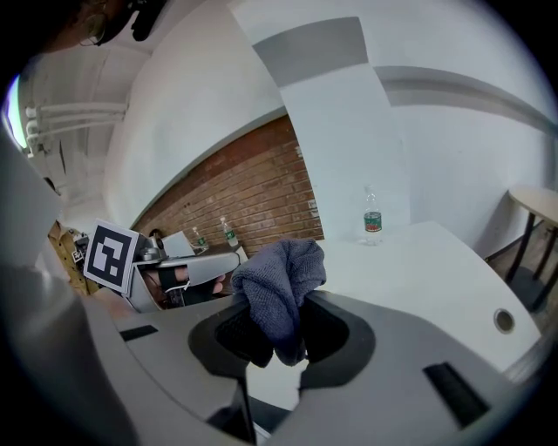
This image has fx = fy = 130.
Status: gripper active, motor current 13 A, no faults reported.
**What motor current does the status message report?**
13 A

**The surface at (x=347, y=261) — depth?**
Approximately 41.5 cm

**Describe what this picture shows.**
A gripper holds a bunched blue-grey cloth over a white table with a clear bottle on it, in a room with white walls and a section of brick.

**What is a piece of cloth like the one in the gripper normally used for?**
Wiping or drying things

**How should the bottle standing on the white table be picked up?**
Grip it gently around the middle and keep it upright so it isn't crushed or tipped.

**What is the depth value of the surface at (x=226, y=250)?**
Approximately 91.5 cm

